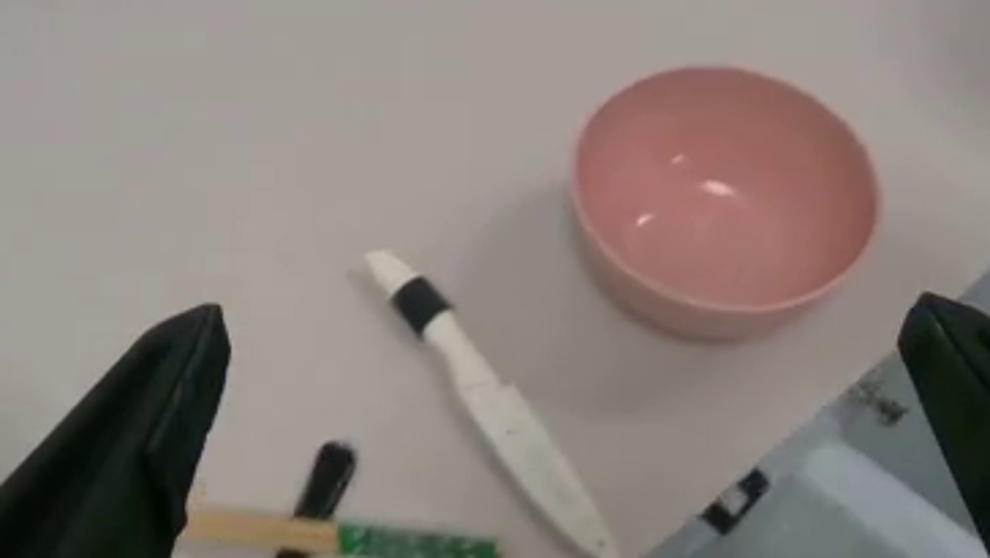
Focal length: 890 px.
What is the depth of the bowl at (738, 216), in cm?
46.6
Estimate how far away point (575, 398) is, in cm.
45.4
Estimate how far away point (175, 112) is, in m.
0.544
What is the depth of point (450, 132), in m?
0.537
